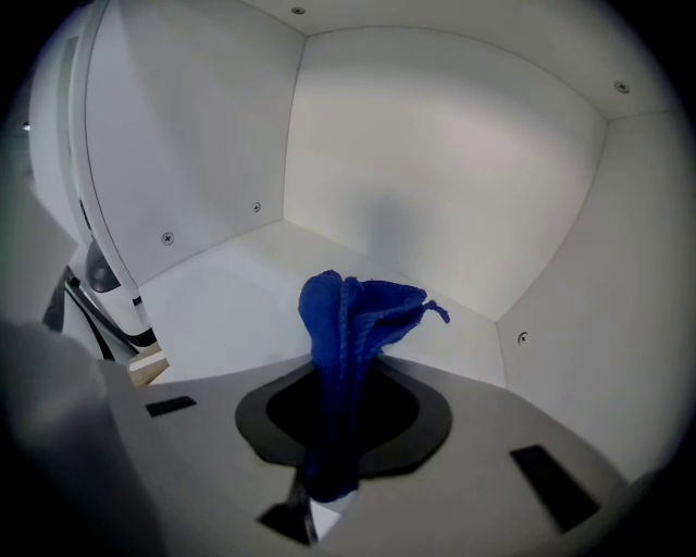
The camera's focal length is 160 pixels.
Depth of point [439, 151] from the viewer? Roughly is fine. Use a full sentence.
Answer: The range from the camera to point [439, 151] is 14 cm.
Depth of point [350, 150] from the viewer? Roughly is fine. Use a full sentence.
Answer: The range from the camera to point [350, 150] is 18 cm.
Depth of point [265, 141] from the viewer? Roughly is fine. Use a full sentence.
Answer: The range from the camera to point [265, 141] is 18 cm.
Depth of point [432, 164] from the viewer? Roughly is fine. Use a full sentence.
Answer: The range from the camera to point [432, 164] is 15 cm.
Depth of point [387, 205] from the viewer? Roughly is fine. Use a full sentence.
Answer: The range from the camera to point [387, 205] is 19 cm.
Depth of point [482, 327] from the viewer? Roughly is fine. Use a full sentence.
Answer: The range from the camera to point [482, 327] is 18 cm.
For the log: distance between point [387, 205] and point [439, 151]? Roughly is fine. Use a full sentence.
Answer: The direct distance between point [387, 205] and point [439, 151] works out to 9 cm.
Estimate the distance between the camera and point [475, 153]. Roughly is fine. Use a full sentence.
Answer: The camera is separated from point [475, 153] by 12 cm.
